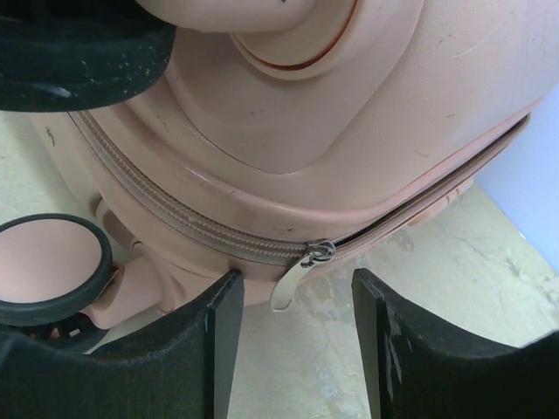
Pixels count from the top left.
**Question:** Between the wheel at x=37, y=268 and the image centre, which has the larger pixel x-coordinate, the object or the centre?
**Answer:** the centre

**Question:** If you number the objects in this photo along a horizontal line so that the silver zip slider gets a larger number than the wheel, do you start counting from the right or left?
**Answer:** left

